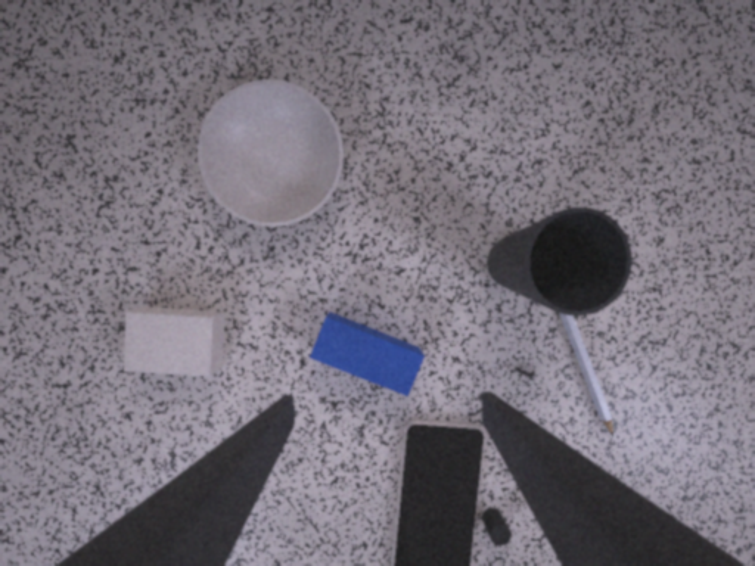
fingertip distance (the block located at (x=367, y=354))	0.14 meters
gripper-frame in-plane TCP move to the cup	right 0.14 meters, up 0.06 meters
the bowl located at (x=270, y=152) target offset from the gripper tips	left 0.10 meters, up 0.15 meters, forward 0.17 meters
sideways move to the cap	right 0.09 meters
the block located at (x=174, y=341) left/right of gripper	left
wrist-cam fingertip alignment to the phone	right 0.05 meters, down 0.15 meters
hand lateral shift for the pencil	right 0.18 meters
